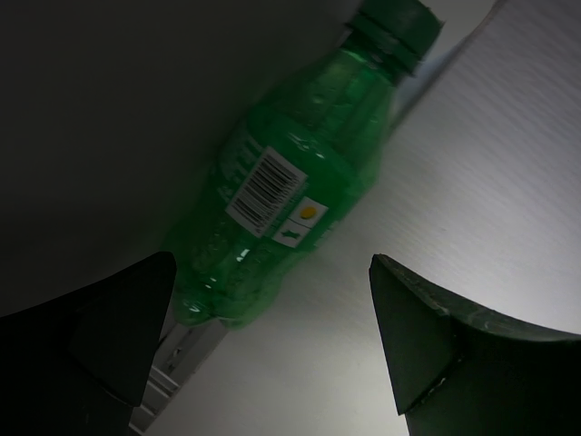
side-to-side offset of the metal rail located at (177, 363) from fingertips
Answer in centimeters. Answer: 6.7cm left to line up with the metal rail located at (177, 363).
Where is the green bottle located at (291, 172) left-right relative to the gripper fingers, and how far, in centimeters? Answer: It's 0.8cm right.
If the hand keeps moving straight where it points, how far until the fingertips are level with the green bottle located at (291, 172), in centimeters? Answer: Roughly 0.9cm.
